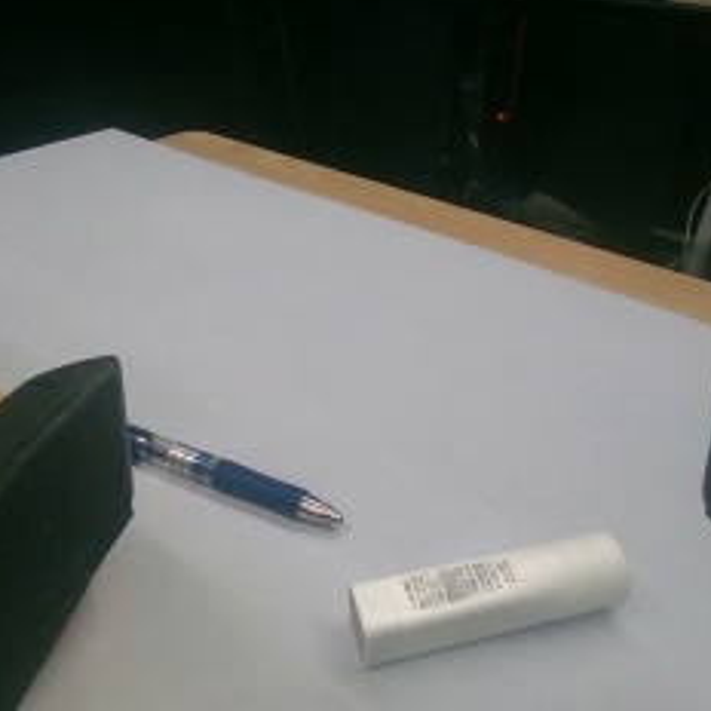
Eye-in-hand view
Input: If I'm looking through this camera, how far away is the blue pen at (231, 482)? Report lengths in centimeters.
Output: Roughly 25.9 cm.
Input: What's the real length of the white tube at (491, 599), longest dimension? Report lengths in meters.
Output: Best guess, 0.091 m.
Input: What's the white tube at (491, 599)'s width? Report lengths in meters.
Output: I'd put it at 0.024 m.
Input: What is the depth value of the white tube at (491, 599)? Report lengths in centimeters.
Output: Close to 20.5 cm.
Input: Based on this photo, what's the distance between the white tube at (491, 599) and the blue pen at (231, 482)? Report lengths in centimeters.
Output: 10.8 cm or so.
